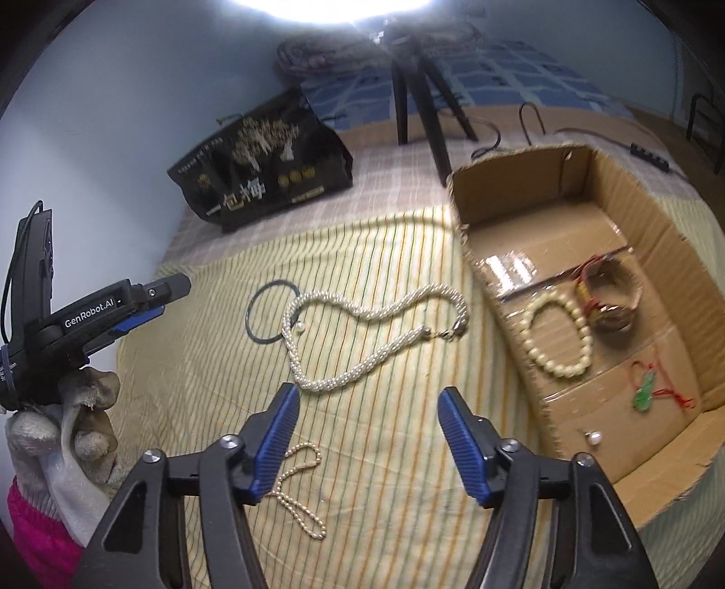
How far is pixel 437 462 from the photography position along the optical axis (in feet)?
0.530

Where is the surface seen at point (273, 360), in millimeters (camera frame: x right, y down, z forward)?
(-85, 43, 247)

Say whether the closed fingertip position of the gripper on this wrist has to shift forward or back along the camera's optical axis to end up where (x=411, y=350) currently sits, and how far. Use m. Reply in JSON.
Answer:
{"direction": "forward", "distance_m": 0.077}

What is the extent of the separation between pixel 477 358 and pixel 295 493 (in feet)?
0.568

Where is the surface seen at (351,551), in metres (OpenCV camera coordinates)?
(-0.010, 0.171, 0.148)

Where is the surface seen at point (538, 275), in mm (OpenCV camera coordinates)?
(136, -31, 186)

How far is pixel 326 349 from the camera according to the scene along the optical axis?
232 millimetres

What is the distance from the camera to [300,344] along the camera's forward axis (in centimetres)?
24.5

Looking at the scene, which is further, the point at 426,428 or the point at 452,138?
the point at 452,138

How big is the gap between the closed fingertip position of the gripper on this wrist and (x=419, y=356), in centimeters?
8.2

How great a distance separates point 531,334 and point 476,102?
0.474 meters

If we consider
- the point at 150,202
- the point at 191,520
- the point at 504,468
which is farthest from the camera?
the point at 150,202

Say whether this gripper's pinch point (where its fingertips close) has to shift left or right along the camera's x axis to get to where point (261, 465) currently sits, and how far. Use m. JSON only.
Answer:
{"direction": "left", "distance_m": 0.031}

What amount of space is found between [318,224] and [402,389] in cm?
21.7

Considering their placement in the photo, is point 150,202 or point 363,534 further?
point 150,202

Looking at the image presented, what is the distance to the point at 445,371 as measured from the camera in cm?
18.9

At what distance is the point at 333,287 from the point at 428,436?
0.156 metres

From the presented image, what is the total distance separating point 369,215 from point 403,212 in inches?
1.67

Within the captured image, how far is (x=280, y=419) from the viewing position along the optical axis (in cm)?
9.0

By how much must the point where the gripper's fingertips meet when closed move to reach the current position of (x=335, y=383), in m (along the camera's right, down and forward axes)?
(-0.023, 0.016, 0.079)

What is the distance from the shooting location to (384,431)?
0.184 metres

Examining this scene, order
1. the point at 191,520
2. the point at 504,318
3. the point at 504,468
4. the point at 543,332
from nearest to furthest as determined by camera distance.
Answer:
the point at 504,468 < the point at 504,318 < the point at 543,332 < the point at 191,520

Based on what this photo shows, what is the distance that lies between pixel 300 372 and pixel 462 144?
343 millimetres

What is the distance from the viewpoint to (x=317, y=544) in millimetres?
157

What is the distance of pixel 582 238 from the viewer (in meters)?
0.182

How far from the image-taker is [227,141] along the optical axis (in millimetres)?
268

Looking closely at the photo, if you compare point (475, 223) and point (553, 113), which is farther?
point (553, 113)
